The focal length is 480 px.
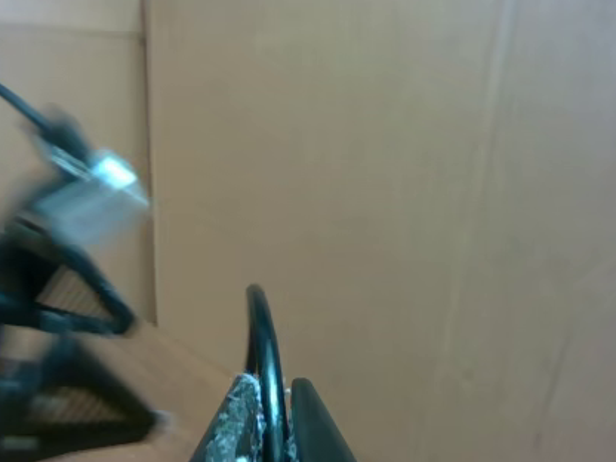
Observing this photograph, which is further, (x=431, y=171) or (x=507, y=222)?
(x=431, y=171)

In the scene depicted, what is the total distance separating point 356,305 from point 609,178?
381 millimetres

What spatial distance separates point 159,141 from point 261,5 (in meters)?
0.38

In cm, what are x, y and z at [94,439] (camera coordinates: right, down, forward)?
(-9.5, 9.2, 20.9)

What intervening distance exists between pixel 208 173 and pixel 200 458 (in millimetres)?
866

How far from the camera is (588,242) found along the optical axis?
52.6 centimetres

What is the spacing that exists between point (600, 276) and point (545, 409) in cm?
18.8

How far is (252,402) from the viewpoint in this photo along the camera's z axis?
0.08 metres

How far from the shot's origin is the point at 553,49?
0.50m

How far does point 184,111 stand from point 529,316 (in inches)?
26.69

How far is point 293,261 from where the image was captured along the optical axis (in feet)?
2.66

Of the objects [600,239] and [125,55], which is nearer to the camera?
[600,239]

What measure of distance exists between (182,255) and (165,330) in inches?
8.78

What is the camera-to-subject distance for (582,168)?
0.51m

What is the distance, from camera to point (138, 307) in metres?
1.17

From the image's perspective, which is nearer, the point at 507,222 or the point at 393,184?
the point at 507,222

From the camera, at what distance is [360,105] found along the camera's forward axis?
657 millimetres

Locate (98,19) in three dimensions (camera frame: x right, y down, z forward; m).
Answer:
(-0.414, -0.417, 0.919)

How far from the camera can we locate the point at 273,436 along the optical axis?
0.253ft

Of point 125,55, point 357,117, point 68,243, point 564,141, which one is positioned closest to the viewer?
point 68,243

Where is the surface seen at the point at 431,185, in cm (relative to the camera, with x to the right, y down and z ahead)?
(15.7, -5.8, 62.2)

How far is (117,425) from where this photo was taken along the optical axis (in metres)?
0.21

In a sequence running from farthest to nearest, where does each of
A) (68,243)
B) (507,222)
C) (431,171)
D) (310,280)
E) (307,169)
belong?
(310,280)
(307,169)
(431,171)
(507,222)
(68,243)
